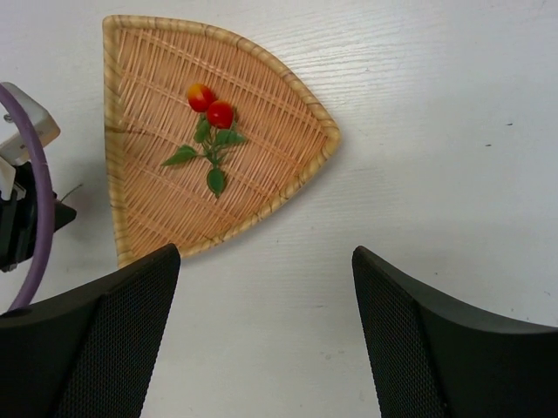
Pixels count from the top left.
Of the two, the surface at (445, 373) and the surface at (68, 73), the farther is the surface at (68, 73).
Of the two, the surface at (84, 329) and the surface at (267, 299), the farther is the surface at (267, 299).
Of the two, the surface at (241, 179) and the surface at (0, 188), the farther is the surface at (241, 179).
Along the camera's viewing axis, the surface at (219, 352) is thirty-eight centimetres out.
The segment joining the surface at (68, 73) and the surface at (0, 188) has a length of seventeen centimetres.
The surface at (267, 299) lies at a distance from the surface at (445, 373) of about thirty centimetres.
